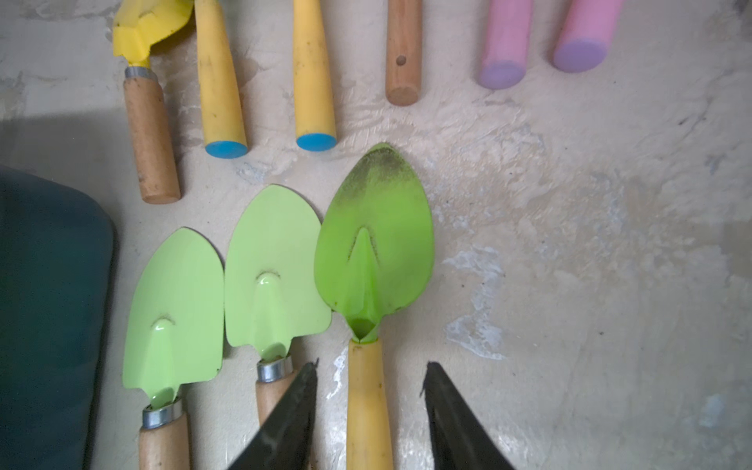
**Question:** In this picture, the pale green blade at pixel (173, 337) is left of the gripper or right?
**Answer:** left

**Question:** How should I move — left/right, up/down — so the gripper aims at the green shovel at pixel (374, 247) (millimeters)?
**Answer:** right by 1 millimetre, up by 18 millimetres

**Question:** Forward distance along the gripper's pointing direction, fingertips to the pale green blade at pixel (173, 337) (millimeters)?
**Answer:** around 56 millimetres

**Question:** How far from the camera would you say the green shovel at pixel (374, 247) is (millimeters)?
**Answer:** around 142 millimetres

